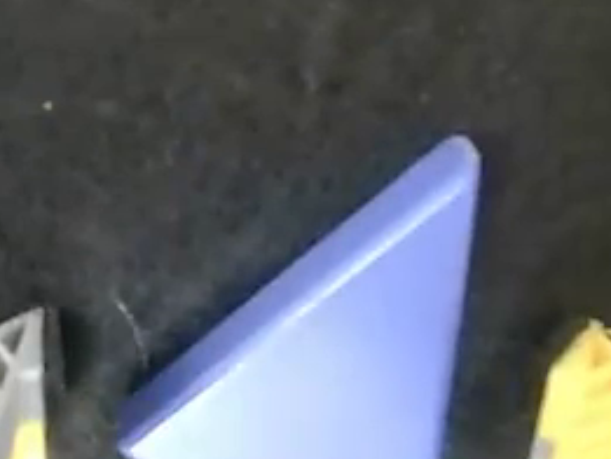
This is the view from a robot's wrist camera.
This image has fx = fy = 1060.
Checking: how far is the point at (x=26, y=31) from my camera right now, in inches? The range from the camera to the point at (x=26, y=31) is 3.9 in.
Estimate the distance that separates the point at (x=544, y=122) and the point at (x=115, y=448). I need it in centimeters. The direct distance between the point at (x=544, y=122) and the point at (x=115, y=448) works out to 5.9 cm.
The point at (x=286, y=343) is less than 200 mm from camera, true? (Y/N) Y.
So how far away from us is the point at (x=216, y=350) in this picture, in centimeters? The estimated depth of the point at (x=216, y=350) from the camera is 11.7 cm.
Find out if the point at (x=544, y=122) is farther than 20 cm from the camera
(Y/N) N.
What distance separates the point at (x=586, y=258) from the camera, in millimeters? From where the picture was taken, the point at (x=586, y=258) is about 122 mm away.
